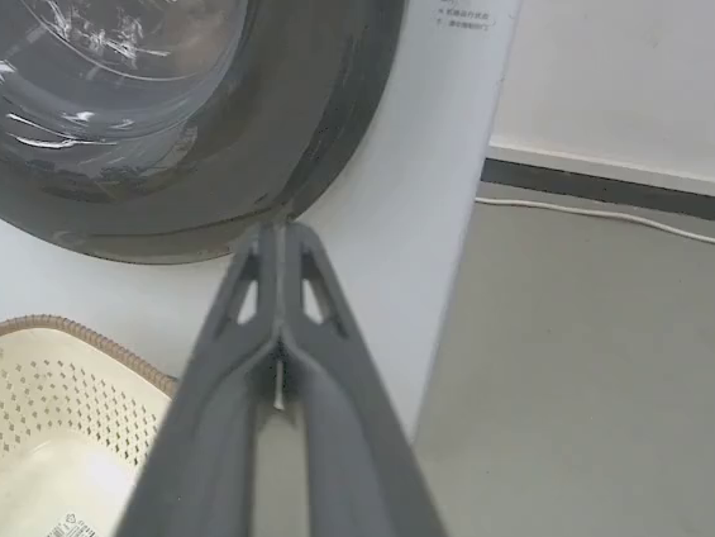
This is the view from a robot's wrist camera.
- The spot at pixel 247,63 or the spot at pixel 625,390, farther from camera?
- the spot at pixel 625,390
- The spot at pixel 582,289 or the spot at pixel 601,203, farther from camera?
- the spot at pixel 601,203
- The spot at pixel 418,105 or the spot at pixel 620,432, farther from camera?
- the spot at pixel 620,432
